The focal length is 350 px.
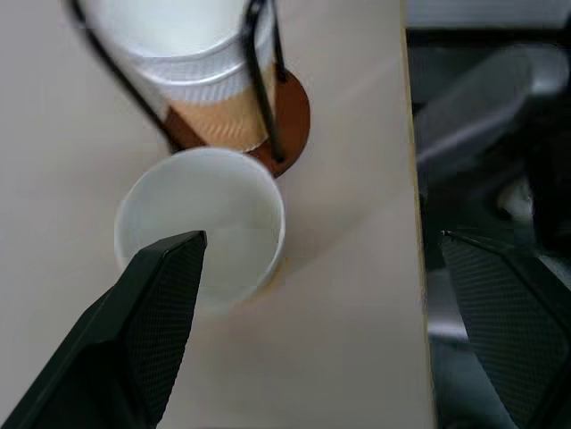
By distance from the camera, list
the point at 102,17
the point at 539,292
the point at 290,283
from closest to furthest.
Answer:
the point at 539,292, the point at 102,17, the point at 290,283

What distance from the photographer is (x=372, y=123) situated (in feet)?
0.836

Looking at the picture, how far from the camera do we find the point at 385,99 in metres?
0.260

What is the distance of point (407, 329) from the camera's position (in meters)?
0.216

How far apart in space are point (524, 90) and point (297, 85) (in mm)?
259

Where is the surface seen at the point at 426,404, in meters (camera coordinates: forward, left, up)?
(0.204, -0.083, -0.111)

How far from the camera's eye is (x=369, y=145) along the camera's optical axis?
25.0 cm

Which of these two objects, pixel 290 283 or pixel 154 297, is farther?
pixel 290 283

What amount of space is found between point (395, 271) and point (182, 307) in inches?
6.73

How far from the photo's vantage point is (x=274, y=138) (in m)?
0.212

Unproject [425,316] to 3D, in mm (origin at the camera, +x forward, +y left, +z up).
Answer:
(218, -87, -63)

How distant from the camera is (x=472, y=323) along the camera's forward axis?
8.7cm

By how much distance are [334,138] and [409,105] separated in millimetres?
64

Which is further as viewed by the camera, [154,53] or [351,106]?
[351,106]

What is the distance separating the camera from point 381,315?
0.717ft

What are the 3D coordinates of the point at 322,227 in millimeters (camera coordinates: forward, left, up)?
(236, -25, -8)

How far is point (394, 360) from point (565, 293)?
0.163 meters

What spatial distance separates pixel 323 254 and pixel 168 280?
0.163m

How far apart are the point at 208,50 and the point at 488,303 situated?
5.17 inches

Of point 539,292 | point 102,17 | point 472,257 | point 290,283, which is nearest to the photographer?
point 539,292

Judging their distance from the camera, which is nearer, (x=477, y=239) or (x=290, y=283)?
(x=477, y=239)

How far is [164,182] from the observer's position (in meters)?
0.170

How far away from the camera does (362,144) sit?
25.1 centimetres
